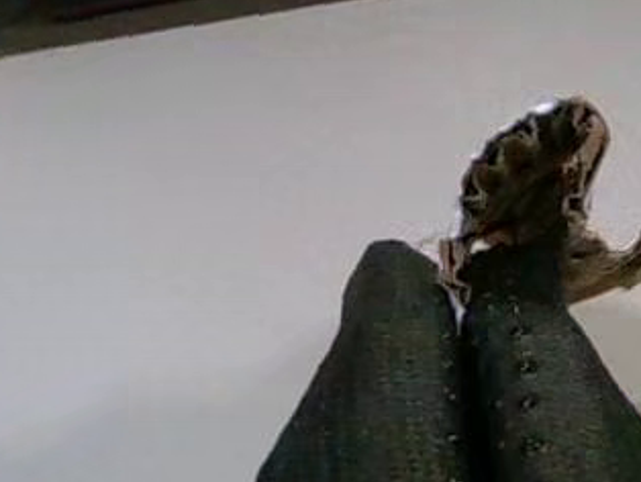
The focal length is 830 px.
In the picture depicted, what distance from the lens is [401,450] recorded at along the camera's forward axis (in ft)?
0.206

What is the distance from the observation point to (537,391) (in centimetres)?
6.8

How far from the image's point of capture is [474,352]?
0.080 m

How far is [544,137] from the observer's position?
0.301 ft

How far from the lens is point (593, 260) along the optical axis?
4.03 inches

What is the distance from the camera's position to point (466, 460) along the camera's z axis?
65 mm

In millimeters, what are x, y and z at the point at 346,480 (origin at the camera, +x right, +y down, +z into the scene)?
(2, 18, 61)

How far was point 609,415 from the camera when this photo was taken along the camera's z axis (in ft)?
0.215

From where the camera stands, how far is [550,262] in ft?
0.305

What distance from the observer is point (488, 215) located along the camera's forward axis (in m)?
0.095

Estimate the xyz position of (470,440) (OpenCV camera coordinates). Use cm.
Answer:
(1.3, 1.7, 7.1)

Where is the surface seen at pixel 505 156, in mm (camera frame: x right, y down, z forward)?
(21, -10, 92)
